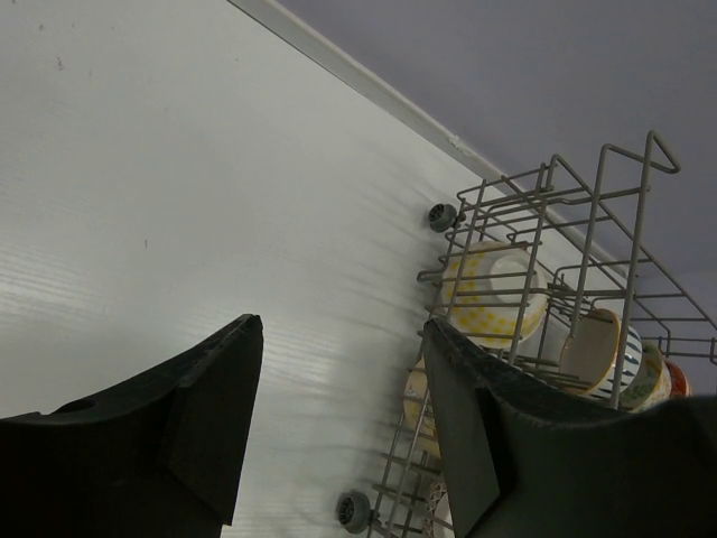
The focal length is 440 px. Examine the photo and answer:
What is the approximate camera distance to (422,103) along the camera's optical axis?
1.738ft

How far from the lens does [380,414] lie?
18.12 inches

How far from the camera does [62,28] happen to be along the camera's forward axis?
1.065 ft

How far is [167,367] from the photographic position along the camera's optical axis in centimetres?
9.7

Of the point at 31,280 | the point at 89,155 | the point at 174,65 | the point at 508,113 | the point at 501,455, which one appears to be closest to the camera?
the point at 501,455

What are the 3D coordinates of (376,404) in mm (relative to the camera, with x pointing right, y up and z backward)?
(16, -135, -459)

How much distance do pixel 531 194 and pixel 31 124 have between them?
16.06 inches

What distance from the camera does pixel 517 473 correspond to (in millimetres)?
62

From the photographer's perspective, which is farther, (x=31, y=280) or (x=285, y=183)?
(x=285, y=183)

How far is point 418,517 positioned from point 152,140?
438 millimetres

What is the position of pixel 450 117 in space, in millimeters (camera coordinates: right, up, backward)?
(111, 197, -545)

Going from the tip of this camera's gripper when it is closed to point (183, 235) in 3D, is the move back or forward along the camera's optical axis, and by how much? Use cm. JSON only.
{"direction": "forward", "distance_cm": 21.2}

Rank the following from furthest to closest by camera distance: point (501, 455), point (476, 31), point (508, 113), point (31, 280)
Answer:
point (508, 113) > point (476, 31) > point (31, 280) > point (501, 455)

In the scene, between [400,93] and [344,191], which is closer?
[344,191]

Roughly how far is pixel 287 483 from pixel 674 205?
2.040 ft

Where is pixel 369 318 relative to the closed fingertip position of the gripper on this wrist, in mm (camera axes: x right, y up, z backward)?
(14, -29, -313)

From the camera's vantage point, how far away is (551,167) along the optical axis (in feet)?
1.29

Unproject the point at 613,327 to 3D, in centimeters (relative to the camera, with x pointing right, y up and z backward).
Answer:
(28.0, -5.8, -48.3)

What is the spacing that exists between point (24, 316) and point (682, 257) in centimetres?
90.2

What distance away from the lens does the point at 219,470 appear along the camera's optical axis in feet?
0.34

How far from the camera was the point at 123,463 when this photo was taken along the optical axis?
62mm

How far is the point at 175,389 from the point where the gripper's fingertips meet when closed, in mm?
72

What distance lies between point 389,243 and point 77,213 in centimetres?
29.3

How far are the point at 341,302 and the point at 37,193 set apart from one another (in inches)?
10.40

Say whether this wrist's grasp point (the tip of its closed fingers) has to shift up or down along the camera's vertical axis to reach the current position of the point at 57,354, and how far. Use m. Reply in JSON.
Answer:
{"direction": "down", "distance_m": 0.039}

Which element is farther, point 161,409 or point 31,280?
point 31,280

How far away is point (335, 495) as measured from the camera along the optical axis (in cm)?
42.0
